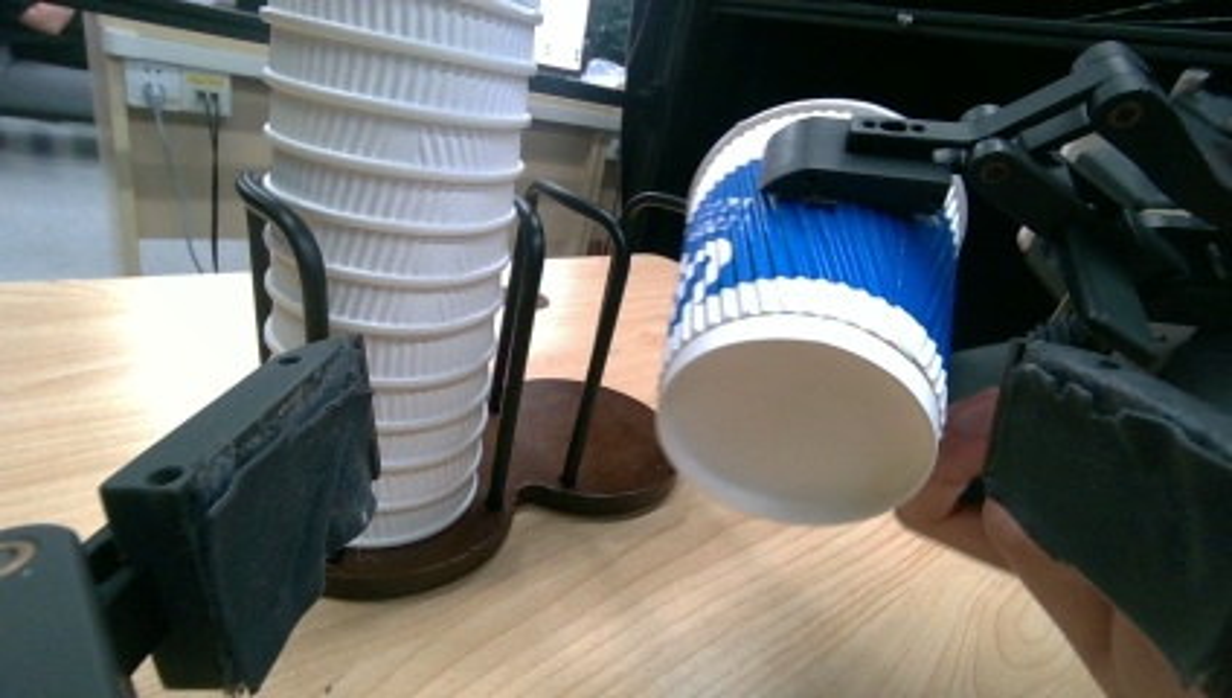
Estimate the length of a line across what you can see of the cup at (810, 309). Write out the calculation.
Real size ≈ 5.5 cm
Endpoints: (678, 289), (947, 331)
Apparent size = √((947 - 678)² + (331 - 289)²) = 272 px
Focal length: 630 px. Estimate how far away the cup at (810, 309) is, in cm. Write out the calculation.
Depth = focal length × real size / apparent size = 630 × 5.5 / 272 = 12.7 cm
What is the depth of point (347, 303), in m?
0.185
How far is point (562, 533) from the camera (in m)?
0.266
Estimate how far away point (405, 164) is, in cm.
17.1
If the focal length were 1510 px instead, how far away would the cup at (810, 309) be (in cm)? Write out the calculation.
Depth = focal length × real size / apparent size = 1510 × 5.5 / 272 = 30.5 cm
